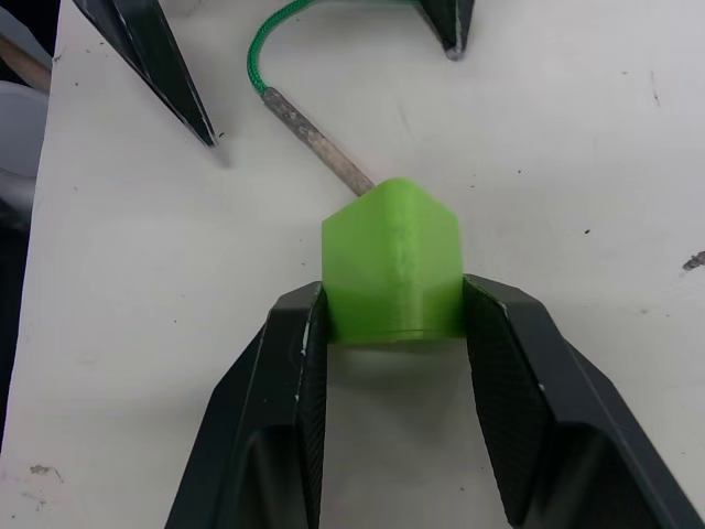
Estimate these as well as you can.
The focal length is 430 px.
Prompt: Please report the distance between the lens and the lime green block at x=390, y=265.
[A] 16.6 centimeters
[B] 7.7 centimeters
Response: B

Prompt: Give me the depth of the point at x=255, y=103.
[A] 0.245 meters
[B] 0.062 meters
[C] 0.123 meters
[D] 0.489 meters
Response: C

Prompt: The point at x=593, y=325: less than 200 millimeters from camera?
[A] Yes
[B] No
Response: A

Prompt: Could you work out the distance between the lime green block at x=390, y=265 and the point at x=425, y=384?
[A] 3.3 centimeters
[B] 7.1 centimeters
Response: A

